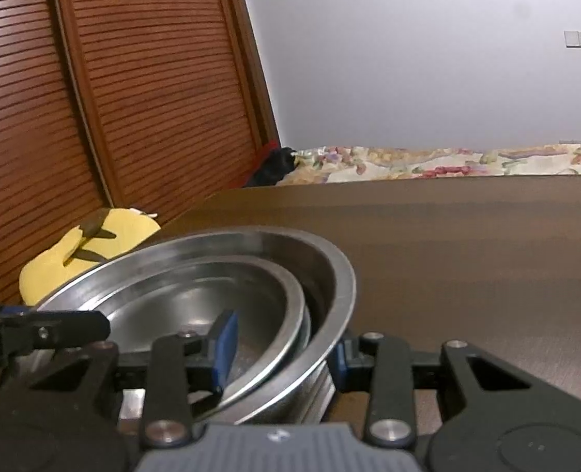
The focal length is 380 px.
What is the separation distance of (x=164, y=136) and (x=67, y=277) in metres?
0.55

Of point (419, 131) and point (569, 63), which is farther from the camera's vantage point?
point (419, 131)

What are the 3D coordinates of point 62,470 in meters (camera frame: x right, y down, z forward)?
(-0.034, 0.036, 0.042)

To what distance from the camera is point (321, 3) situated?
193.6 centimetres

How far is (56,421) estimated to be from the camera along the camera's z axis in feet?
0.18

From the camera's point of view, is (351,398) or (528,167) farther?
(528,167)

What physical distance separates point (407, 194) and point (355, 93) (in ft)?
6.24

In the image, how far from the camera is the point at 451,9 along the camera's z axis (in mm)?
1631

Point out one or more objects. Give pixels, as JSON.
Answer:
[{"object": "large bowl", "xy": [338, 299]}]

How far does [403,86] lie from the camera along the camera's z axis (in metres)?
1.97

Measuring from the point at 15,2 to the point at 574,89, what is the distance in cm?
236.0

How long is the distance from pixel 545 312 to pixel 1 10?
43.46 inches

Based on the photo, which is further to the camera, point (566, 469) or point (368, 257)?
point (368, 257)

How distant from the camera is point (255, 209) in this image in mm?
482

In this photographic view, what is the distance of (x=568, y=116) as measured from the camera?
157.7 centimetres

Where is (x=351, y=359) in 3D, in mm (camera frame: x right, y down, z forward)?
(16, 32, 97)

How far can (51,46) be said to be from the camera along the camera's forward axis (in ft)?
2.41

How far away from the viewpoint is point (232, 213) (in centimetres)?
49.3
